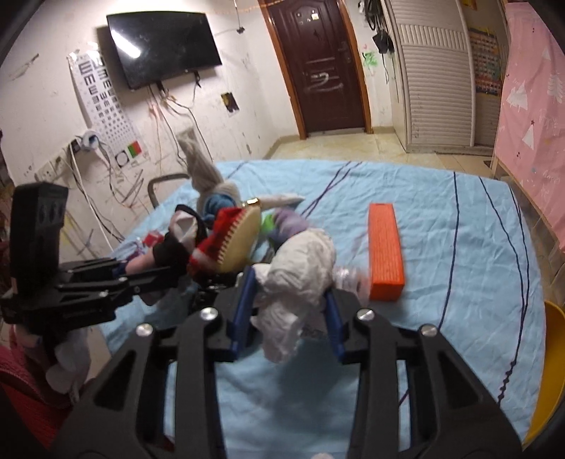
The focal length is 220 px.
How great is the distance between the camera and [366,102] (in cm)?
205.4

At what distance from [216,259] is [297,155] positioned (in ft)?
7.269

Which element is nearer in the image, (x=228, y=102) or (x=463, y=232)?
(x=463, y=232)

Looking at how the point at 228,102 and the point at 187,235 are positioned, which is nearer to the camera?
the point at 187,235

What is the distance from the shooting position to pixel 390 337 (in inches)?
2.48

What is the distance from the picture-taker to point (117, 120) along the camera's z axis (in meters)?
0.731

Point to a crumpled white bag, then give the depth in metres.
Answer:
(300, 279), 0.094 metres

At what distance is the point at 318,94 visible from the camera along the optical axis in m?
2.185

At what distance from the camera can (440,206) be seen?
19.4 centimetres

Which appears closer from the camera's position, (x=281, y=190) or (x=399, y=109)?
(x=281, y=190)

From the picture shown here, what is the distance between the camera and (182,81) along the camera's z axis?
1104 millimetres

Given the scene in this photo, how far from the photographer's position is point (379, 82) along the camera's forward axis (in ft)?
6.041

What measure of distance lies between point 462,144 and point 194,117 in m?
2.326

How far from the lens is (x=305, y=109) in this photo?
2352 millimetres

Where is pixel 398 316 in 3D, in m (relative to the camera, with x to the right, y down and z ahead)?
(0.080, 0.067, 0.130)

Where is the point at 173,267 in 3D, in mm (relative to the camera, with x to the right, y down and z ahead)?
(-93, 37, 159)

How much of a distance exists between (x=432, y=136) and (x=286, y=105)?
1.671 meters

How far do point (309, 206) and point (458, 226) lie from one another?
173mm
